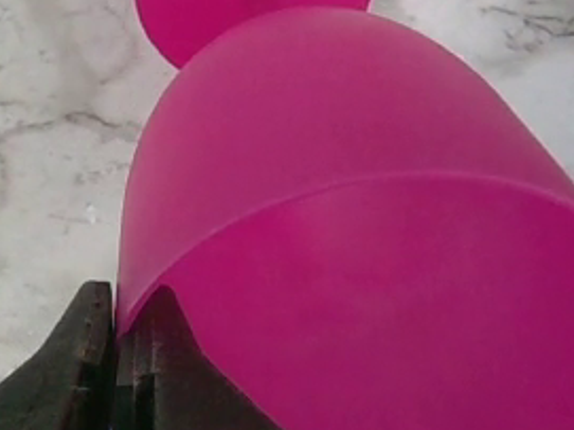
Which one's further back, pixel column 566, row 306 or pixel column 189, row 378?
=> Pixel column 566, row 306.
is pixel column 511, row 223 further away than 0.3 m from cam
(Y/N)
=> N.
So how far away from us is pixel column 301, row 276 in this picture? (in metres)
=> About 0.185 m.
Does pixel column 168, row 424 lie beyond 0.2 m of the camera? (Y/N)
=> N.
Okay, pixel column 399, row 303 versus pixel column 200, row 210: which one's closer to the camera?
=> Pixel column 200, row 210.
If I drew a straight line from pixel column 200, row 210 to pixel column 189, row 378, how long would it be? (in metres)
=> About 0.029 m.
